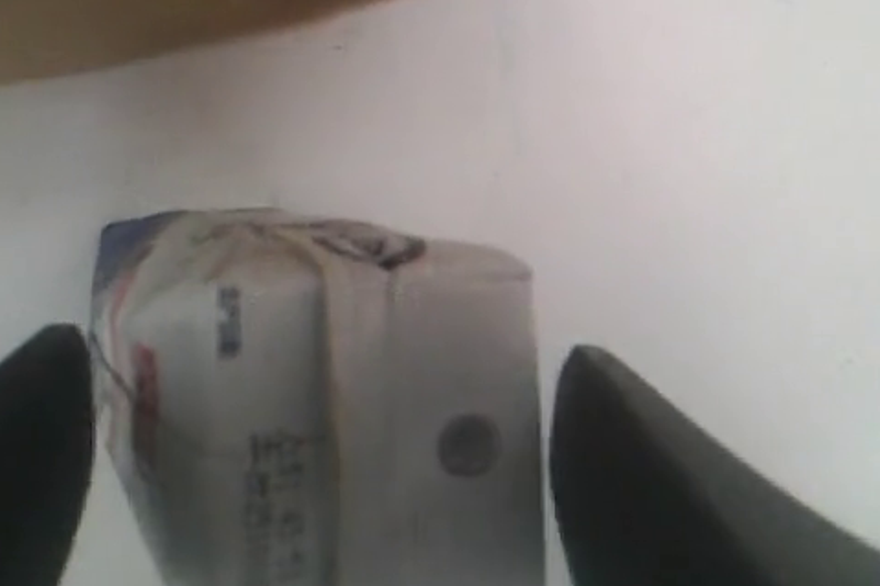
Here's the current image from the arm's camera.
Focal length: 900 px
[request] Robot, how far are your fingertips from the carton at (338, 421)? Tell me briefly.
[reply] 2.6 centimetres away.
